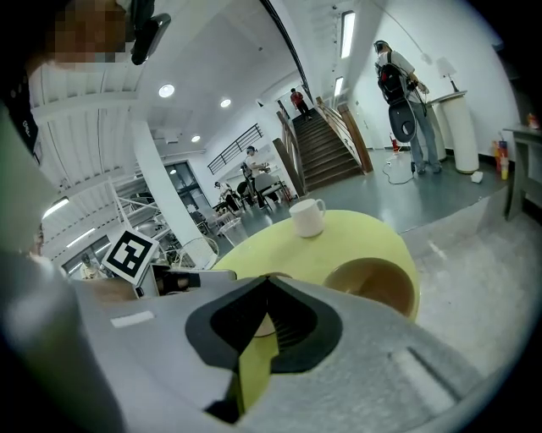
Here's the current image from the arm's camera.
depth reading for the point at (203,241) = 162 centimetres
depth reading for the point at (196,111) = 473 centimetres
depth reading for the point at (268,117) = 286 centimetres
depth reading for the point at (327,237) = 33 centimetres
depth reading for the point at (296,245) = 37 centimetres
